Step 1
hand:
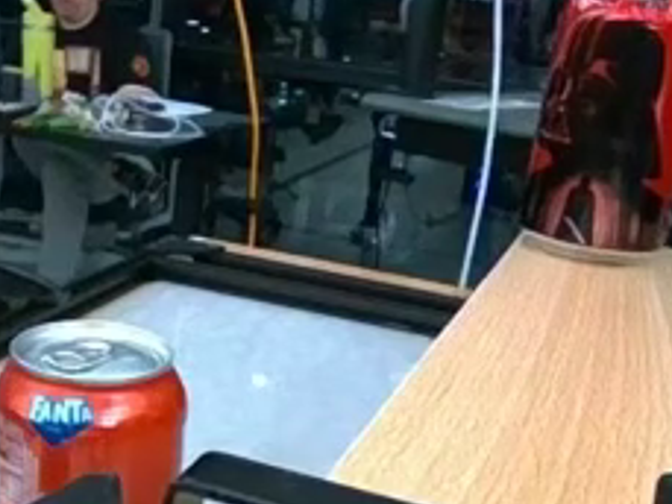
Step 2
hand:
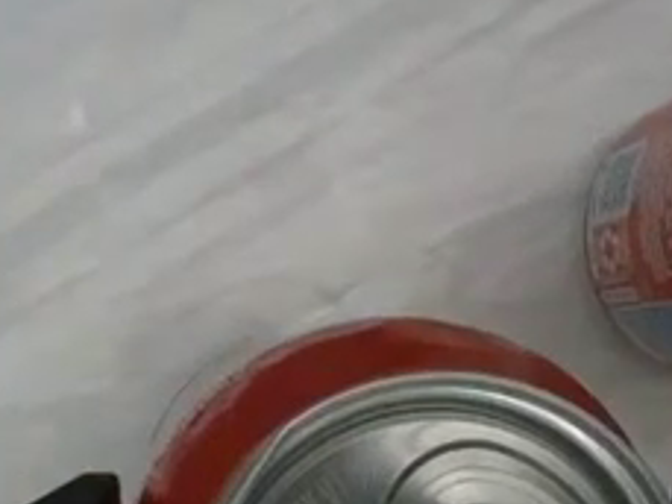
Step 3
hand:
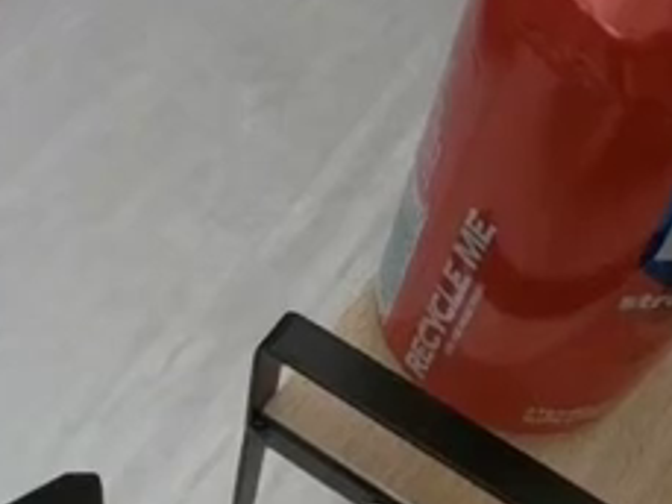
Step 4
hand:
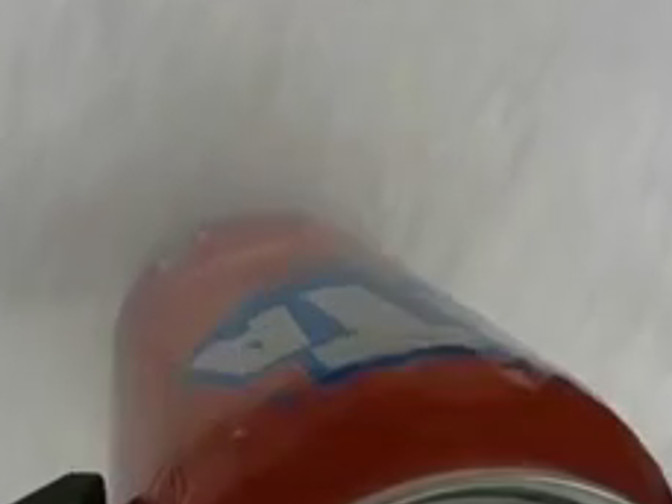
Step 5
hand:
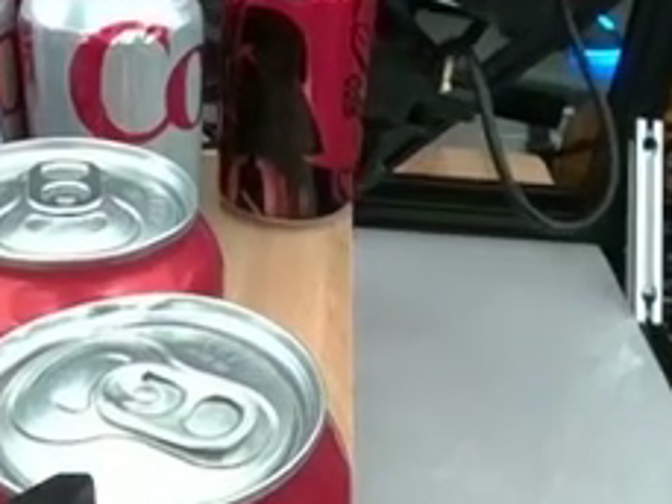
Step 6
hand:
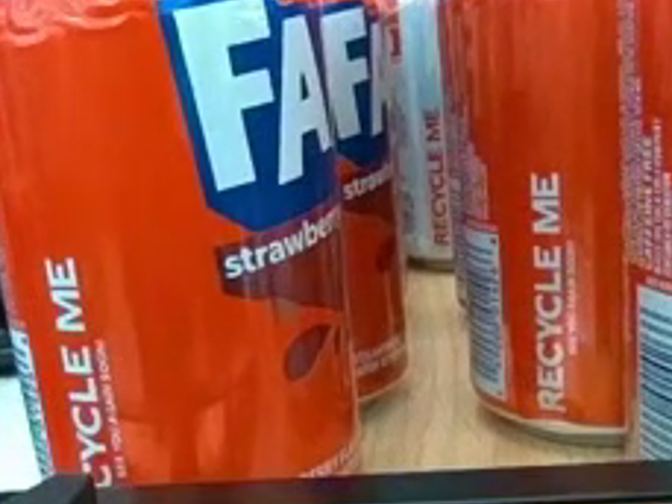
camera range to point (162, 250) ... 0.154m
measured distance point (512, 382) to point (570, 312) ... 0.026m
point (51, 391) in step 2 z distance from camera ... 0.199m
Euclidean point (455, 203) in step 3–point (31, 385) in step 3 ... 0.243m
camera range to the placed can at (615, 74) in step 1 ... 0.406m
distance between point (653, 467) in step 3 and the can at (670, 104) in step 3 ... 0.115m
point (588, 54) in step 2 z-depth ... 0.223m
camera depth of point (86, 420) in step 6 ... 0.161m
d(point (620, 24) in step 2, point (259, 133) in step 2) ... 0.086m
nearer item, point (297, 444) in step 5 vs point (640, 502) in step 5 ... Point (297, 444) in step 5
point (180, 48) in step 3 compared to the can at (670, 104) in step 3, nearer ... The can at (670, 104) in step 3
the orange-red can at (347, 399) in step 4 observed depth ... 0.088m
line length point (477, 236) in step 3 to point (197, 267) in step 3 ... 0.250m
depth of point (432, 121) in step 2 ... 0.216m
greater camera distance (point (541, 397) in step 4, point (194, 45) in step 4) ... Point (194, 45) in step 4
